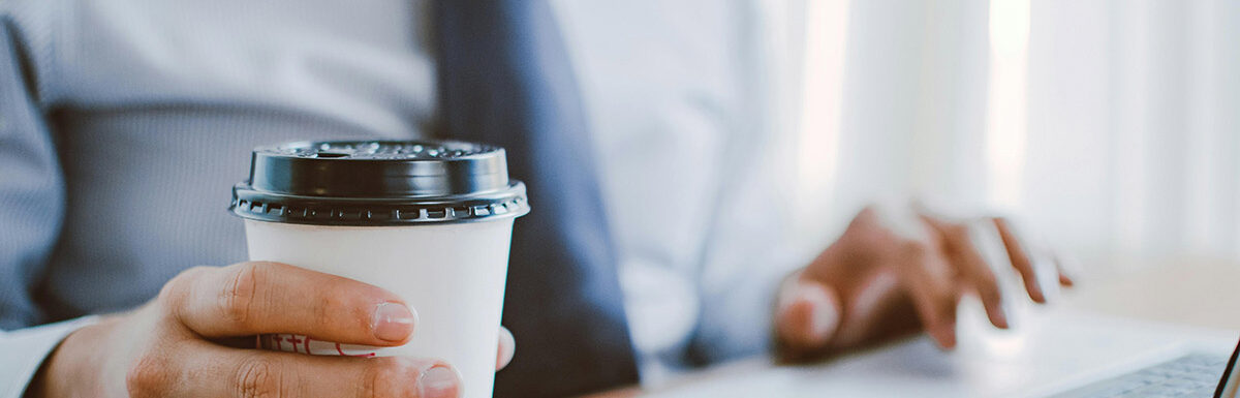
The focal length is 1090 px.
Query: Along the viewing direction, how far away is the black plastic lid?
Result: 33.3 cm
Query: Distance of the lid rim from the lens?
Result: 33.4 cm
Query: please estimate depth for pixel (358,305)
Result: 33.6 cm
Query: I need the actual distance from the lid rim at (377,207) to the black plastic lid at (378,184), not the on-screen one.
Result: 0.7 cm
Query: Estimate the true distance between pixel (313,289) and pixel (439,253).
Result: 4.1 cm
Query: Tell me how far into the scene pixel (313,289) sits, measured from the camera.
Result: 33.8 cm
